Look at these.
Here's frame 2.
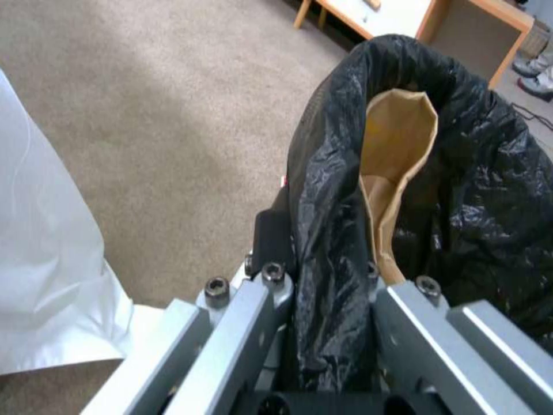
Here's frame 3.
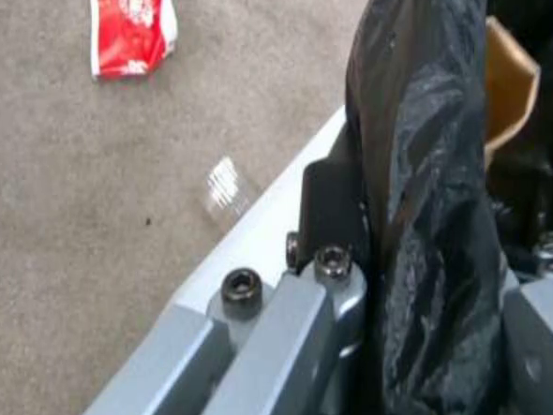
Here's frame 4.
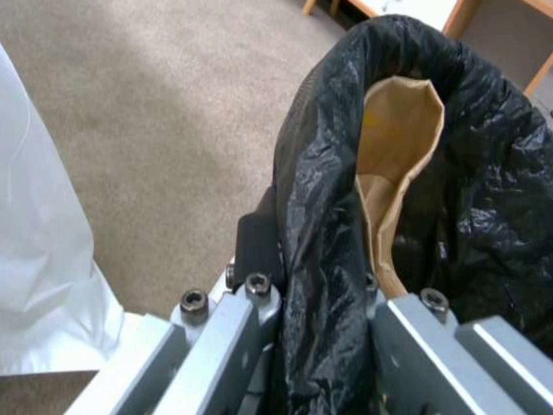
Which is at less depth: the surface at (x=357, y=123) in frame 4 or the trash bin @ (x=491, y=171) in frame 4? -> the surface at (x=357, y=123) in frame 4
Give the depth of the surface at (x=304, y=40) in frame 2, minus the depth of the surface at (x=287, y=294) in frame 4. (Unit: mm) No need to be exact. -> 1283 mm
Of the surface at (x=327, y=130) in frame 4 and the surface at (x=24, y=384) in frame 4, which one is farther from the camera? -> the surface at (x=24, y=384) in frame 4
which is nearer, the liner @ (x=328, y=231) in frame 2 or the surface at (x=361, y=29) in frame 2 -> the liner @ (x=328, y=231) in frame 2
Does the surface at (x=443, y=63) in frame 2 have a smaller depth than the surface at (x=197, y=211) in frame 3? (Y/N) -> Y
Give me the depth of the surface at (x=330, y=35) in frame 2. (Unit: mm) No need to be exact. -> roughly 1511 mm
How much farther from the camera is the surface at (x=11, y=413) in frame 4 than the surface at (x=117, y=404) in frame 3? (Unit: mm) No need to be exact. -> 303 mm
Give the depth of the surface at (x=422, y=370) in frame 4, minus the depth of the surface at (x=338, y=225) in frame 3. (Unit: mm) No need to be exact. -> -24 mm
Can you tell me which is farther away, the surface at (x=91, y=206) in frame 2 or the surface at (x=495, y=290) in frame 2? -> the surface at (x=91, y=206) in frame 2
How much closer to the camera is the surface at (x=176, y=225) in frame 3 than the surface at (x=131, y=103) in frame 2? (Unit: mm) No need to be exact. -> 213 mm
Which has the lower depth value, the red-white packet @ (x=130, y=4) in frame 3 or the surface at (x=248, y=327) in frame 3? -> the surface at (x=248, y=327) in frame 3
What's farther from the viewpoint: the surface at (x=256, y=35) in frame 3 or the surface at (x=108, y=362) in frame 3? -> the surface at (x=256, y=35) in frame 3
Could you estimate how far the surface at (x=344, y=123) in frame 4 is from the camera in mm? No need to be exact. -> roughly 105 mm
